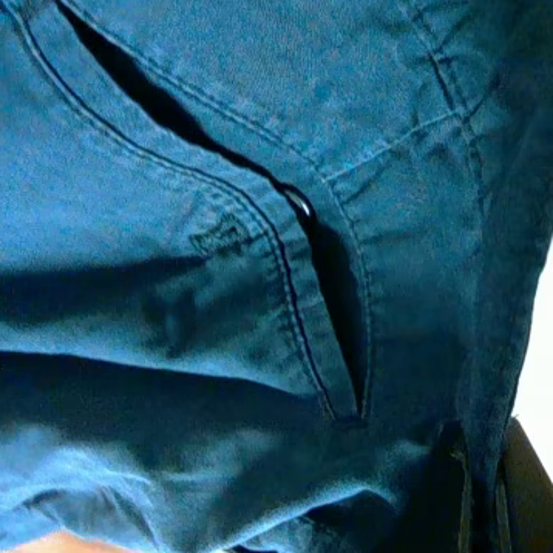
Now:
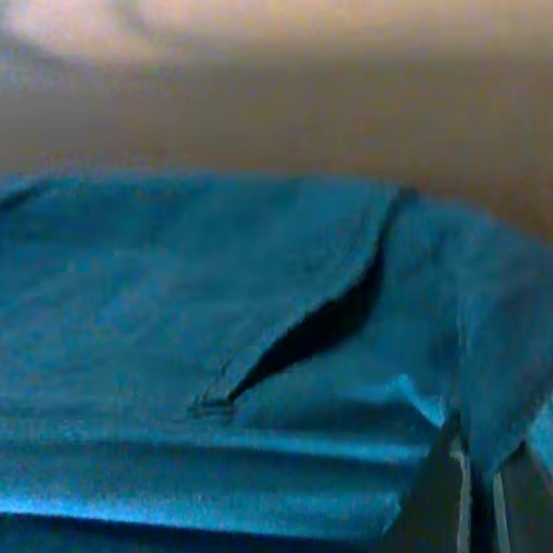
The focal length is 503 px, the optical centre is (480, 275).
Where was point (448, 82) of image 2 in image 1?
out of view
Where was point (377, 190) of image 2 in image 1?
out of view
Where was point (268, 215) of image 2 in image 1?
out of view
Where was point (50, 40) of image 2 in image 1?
out of view
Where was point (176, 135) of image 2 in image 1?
out of view
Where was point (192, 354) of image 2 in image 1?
out of view
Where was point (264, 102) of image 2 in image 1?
out of view
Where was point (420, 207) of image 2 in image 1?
out of view
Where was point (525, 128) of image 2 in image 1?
out of view
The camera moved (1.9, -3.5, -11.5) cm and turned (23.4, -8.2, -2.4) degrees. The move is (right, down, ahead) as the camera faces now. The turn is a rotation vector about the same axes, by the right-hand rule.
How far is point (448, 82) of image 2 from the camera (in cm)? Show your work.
In image 1: out of view, so can't triangulate
Depth by eye ≈ 23.3 cm
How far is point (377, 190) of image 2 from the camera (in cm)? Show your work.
In image 1: out of view, so can't triangulate
Depth by eye ≈ 25.1 cm
